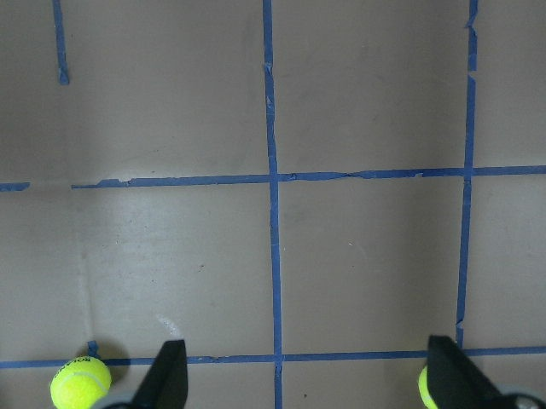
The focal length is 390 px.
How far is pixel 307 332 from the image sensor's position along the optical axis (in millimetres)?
516

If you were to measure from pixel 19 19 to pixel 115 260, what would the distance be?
1.004ft

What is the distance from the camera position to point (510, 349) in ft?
1.704

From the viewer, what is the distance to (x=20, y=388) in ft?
1.741

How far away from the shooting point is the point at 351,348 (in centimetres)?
51.9

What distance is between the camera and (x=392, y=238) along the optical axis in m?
0.495

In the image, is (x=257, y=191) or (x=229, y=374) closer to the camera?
(x=257, y=191)

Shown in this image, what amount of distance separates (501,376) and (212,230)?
1.416ft

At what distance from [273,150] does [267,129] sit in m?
0.025

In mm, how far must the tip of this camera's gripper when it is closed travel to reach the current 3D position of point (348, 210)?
343

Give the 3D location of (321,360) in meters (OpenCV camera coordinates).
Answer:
(0.057, 0.211, 0.523)

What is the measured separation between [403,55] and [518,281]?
320 millimetres

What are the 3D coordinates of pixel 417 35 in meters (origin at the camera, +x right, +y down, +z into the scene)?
(0.162, -0.193, 0.456)

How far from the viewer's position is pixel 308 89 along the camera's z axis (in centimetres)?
46.7

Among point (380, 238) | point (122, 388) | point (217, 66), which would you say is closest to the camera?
point (217, 66)

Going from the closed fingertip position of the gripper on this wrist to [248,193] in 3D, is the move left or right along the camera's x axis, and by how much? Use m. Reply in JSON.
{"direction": "left", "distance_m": 0.047}

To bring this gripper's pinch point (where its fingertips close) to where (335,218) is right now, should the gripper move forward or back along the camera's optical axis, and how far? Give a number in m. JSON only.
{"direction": "forward", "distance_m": 0.332}

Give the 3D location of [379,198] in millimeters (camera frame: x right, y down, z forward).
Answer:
(125, -5, 487)

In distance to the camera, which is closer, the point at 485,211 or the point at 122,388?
the point at 485,211

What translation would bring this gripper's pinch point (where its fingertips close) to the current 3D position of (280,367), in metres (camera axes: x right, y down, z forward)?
(-0.008, 0.161, 0.365)

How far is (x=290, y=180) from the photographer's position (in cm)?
48.3

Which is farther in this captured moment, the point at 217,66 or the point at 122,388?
the point at 122,388

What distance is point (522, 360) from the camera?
0.521 m

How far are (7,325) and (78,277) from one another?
12.1 cm

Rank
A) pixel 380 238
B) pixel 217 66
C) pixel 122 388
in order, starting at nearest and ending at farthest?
pixel 217 66
pixel 380 238
pixel 122 388

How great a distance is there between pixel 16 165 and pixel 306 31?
15.22 inches

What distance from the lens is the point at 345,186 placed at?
0.485 metres
